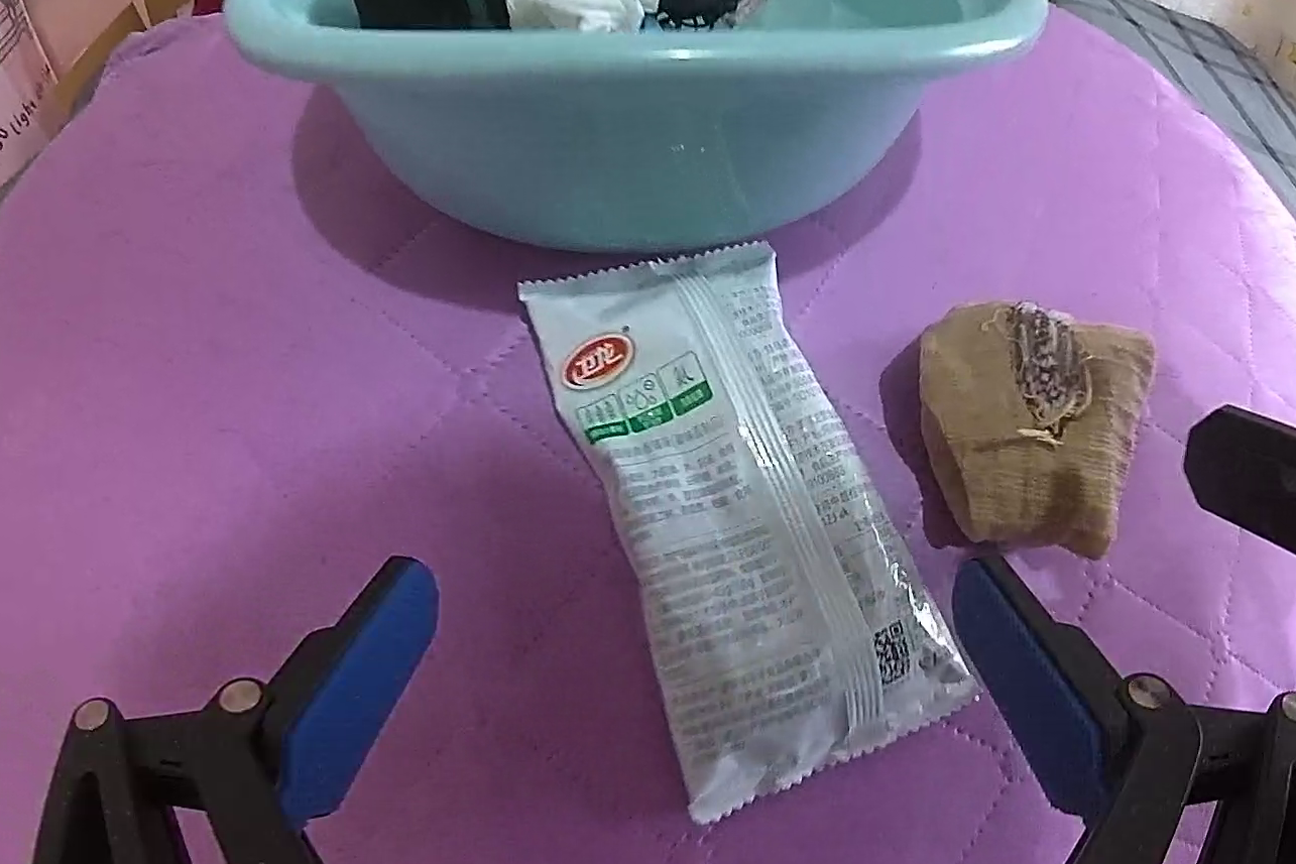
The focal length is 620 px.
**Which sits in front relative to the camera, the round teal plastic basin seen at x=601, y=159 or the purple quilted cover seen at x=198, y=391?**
It's the round teal plastic basin.

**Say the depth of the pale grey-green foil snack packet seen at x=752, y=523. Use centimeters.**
About 12 centimeters from the camera.

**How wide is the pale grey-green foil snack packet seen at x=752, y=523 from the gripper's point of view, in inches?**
About 2 inches.

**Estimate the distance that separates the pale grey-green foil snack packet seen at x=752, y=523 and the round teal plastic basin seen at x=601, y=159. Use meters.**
Straight line: 0.08 meters.

